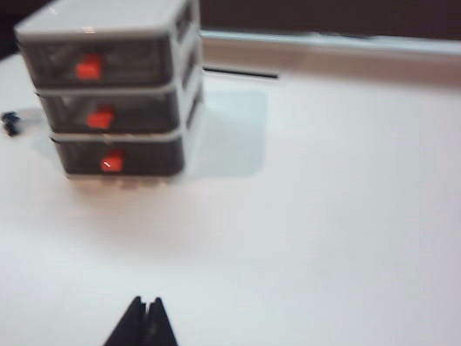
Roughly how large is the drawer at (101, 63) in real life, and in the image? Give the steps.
Actual span ≈ 12.5 cm
Edges: (27, 67), (170, 60)
Apparent span = √((170 - 27)² + (67 - 60)²) = 143 px
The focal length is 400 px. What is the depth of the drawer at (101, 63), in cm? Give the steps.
Distance = focal length × actual span / apparent span = 400 × 12.5 / 143 = 35.0 cm
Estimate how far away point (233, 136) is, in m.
0.448
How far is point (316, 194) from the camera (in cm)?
35.7
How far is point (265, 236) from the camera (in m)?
0.322
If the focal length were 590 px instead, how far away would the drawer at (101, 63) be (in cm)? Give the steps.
Distance = focal length × actual span / apparent span = 590 × 12.5 / 143 = 51.6 cm
